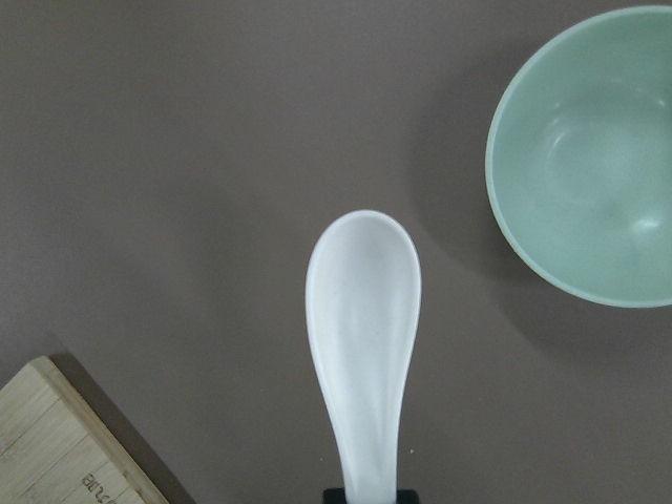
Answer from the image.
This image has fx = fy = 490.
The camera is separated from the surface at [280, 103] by 29.6 cm.
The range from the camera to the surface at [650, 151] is 25.7 cm.
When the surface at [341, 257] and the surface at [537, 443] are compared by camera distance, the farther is the surface at [537, 443].
